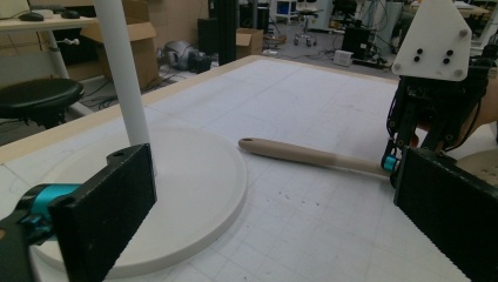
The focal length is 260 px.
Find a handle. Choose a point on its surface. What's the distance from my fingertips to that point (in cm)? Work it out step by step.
Where the fingertips would meet: pixel (270, 158), depth ≈ 11.4 cm
Handle: pixel (284, 150), depth ≈ 30.9 cm
Forward = object depth - fingertip depth = 30.9 - 11.4 = 19.5 cm
Right of the fingertips ≈ 3.3 cm
Down from the fingertips ≈ 0.4 cm
Straight-line distance = √(forward² + right² + down²) = √(19.5² + 3.3² + 0.4²) = 19.8 cm
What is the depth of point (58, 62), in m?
1.663
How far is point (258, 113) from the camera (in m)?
0.439
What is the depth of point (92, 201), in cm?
6.0
